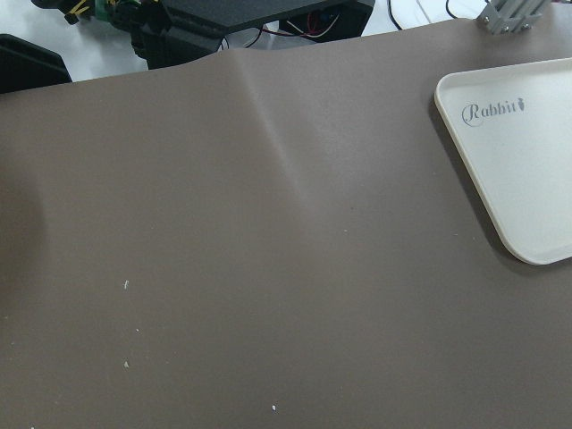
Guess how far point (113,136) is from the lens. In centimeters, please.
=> In this image, the depth of point (113,136) is roughly 37.4 cm.
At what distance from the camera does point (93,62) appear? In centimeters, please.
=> The distance from the camera to point (93,62) is 52.5 cm.
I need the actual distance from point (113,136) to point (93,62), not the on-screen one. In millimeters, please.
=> As the crow flies, point (113,136) to point (93,62) is 214 mm.
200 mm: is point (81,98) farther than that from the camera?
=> yes
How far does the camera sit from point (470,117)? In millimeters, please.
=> Point (470,117) has a depth from the camera of 450 mm.
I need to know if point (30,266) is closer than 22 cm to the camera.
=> no
